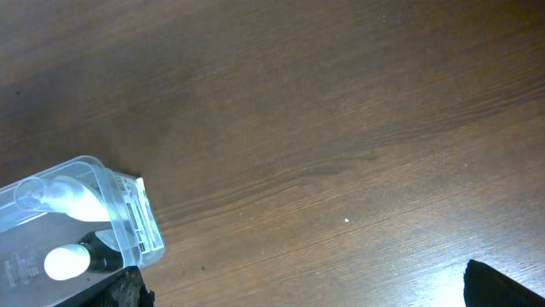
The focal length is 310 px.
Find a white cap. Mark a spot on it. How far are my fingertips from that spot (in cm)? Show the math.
Where the fingertips would meet: at (290, 284), depth ≈ 9.5 cm
White cap: at (69, 257), depth ≈ 28.6 cm
Ahead = object depth − fingertip depth = 28.6 − 9.5 = 19.1 cm
Right of the fingertips ≈ -20.8 cm
Down from the fingertips ≈ 4.7 cm
Total distance = √(ahead² + right² + down²) = √(19.1² + (-20.8)² + 4.7²) = 28.6 cm
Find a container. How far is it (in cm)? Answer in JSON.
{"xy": [77, 199], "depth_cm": 31.3}
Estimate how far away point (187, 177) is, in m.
0.401
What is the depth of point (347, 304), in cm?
37.4
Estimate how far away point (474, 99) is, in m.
0.394
